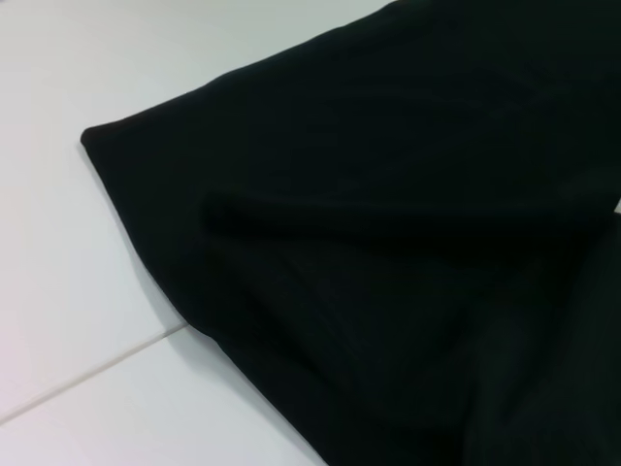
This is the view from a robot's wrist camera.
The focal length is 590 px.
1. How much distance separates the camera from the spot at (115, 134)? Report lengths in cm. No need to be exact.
41 cm.
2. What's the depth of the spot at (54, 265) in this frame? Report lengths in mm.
336 mm.
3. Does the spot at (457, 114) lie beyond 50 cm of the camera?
No.
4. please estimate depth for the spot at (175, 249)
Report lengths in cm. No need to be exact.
32 cm.
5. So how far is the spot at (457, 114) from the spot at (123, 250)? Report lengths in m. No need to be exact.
0.22 m.
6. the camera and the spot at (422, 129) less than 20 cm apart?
No.
